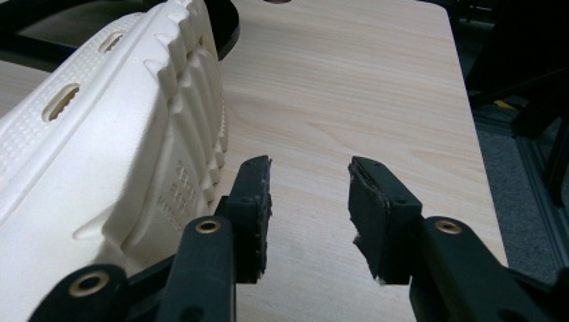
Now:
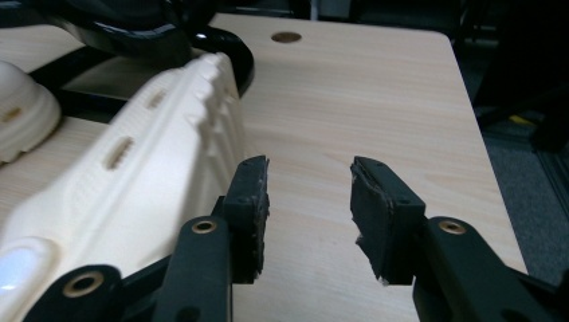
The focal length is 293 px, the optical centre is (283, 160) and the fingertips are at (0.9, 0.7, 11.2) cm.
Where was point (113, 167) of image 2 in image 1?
[54, 118]
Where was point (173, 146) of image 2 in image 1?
[128, 95]
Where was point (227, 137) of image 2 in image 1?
[199, 95]
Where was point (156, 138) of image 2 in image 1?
[107, 85]
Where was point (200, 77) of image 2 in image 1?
[166, 18]
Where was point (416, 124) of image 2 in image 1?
[407, 97]
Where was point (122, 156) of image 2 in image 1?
[66, 105]
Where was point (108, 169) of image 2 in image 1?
[47, 120]
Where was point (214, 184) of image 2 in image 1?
[179, 144]
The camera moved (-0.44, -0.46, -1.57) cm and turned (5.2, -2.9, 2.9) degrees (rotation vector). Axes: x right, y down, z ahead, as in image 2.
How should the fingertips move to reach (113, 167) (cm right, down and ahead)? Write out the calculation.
In image 1: (54, 118)
Lens distortion: small
Without the rotation = (54, 118) rotated by (-5.2, 2.9, -2.9) degrees = (77, 157)
Parallax in x = 77 - 113 = -36 px
Pixels from centre = 77 - 283 = -206 px
Depth = (focal length * move right - pixels from centre * move ahead) / parallax = (293 * (-0.44) - (-206) * (-1.57)) / (-36) = (-128.92 - 323.42) / (-36) = -452.34 / (-36) = 12.6 cm
Right of the camera = (x - centre x) * depth / focal length = (113 - 283) * 12.6 / 293 = -7.3 cm
Down from the camera = (y - centre y) * depth / focal length = (167 - 160) * 12.6 / 293 = 0.3 cm
From the fingertips = (right, down, depth) - fingertips = (-7.3, 0.3, 12.6) - (0.9, 0.7, 11.2) = (-8.2, -0.4, 1.4) cm
Between the fingers? no
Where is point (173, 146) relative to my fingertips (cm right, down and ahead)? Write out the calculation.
In image 1: (128, 95)
Lens distortion: small
Without the rotation = (128, 95) rotated by (-5.2, 2.9, -2.9) degrees = (146, 131)
Parallax in x = 146 - 173 = -27 px
Pixels from centre = 146 - 283 = -137 px
Depth = (focal length * move right - pixels from centre * move ahead) / parallax = (293 * (-0.44) - (-137) * (-1.57)) / (-27) = (-128.92 - 215.09) / (-27) = -344.01 / (-27) = 12.7 cm
Right of the camera = (x - centre x) * depth / focal length = (173 - 283) * 12.7 / 293 = -4.8 cm
Down from the camera = (y - centre y) * depth / focal length = (146 - 160) * 12.7 / 293 = -0.6 cm
From the fingertips = (right, down, depth) - fingertips = (-4.8, -0.6, 12.7) - (0.9, 0.7, 11.2) = (-5.7, -1.3, 1.5) cm
Between the fingers? no
